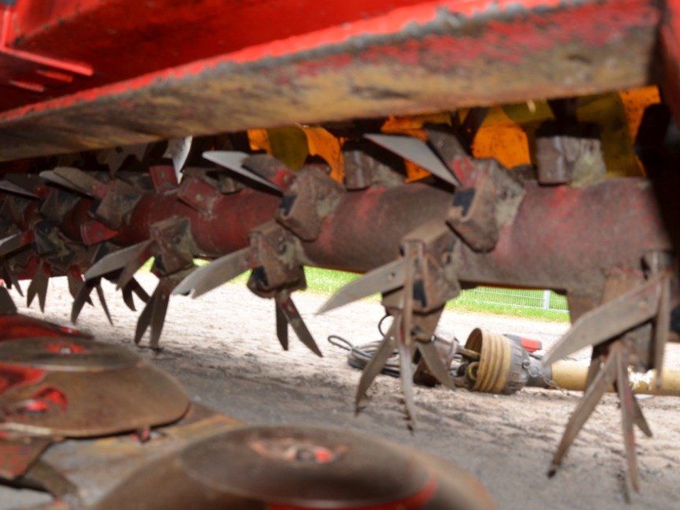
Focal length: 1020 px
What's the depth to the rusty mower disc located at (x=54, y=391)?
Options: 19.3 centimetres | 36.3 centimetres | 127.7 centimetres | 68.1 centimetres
127.7 centimetres

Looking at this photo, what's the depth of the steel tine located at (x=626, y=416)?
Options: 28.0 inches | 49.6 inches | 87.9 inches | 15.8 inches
49.6 inches

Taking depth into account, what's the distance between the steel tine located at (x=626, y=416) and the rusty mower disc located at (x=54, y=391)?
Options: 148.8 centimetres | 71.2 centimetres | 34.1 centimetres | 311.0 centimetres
71.2 centimetres

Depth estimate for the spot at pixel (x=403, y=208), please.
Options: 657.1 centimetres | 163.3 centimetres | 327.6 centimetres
163.3 centimetres

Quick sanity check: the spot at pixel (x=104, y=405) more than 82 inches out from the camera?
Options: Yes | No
No

